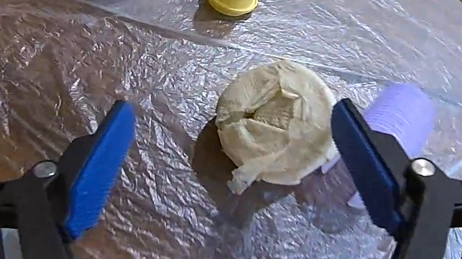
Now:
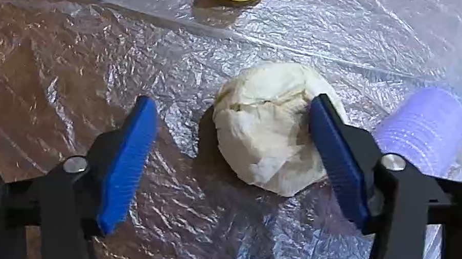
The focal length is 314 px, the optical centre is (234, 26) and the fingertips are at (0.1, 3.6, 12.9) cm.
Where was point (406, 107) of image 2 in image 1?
[379, 104]
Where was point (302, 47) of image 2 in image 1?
[287, 54]
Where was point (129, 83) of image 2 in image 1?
[143, 84]
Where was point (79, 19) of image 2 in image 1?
[95, 29]
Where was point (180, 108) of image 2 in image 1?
[188, 104]
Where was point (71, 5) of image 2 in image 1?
[87, 17]
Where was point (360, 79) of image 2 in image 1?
[339, 81]
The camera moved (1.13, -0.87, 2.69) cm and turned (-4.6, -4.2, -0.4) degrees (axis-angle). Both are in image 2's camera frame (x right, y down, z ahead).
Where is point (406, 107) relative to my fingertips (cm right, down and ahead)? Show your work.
Match in image 1: (379, 104)
Lens distortion: too large to triangulate
Estimated depth: about 12.0 cm
Right of the camera: about 7.6 cm
Down from the camera: about 3.6 cm
From the fingertips = (right, down, depth) - fingertips = (7.6, 3.6, 12.0) - (0.1, 3.6, 12.9) = (7.5, 0.0, -0.9) cm
Between the fingers? no
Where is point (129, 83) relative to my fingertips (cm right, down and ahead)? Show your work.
Match in image 1: (143, 84)
Lens distortion: small
Corrected for the turn = (143, 84) rotated by (4.6, 4.2, 0.4) degrees = (168, 57)
Parallax in x = 168 - 129 = 39 px
Pixels from centre = 168 - 234 = -66 px
Depth = (focal length * move right - pixels from centre * move ahead) / parallax = (314 * 1.13 - (-66) * 2.69) / 39 = (354.82 - (-177.54)) / 39 = 532.36 / 39 = 13.7 cm
Right of the camera: about -4.9 cm
Down from the camera: about 2.7 cm
From the fingertips = (right, down, depth) - fingertips = (-4.9, 2.7, 13.7) - (0.1, 3.6, 12.9) = (-5.0, -0.9, 0.8) cm
Between the fingers? maybe
